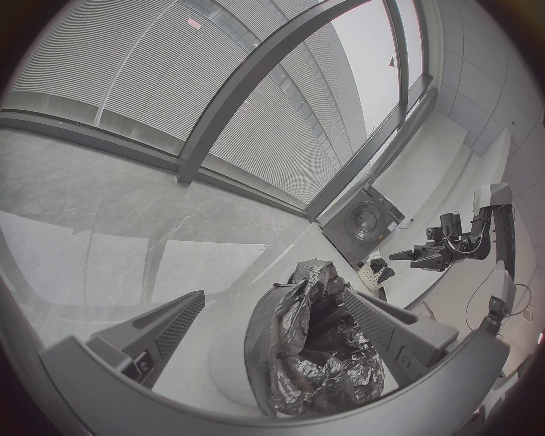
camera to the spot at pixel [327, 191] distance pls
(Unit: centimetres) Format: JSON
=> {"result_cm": 169.8}
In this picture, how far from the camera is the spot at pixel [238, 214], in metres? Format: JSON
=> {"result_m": 0.740}
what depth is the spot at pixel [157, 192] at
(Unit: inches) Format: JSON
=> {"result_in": 17.6}
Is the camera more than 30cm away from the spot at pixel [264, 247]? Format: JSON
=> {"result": true}
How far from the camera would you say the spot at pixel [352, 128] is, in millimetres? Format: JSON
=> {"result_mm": 1170}
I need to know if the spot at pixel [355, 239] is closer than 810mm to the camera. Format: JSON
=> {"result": false}
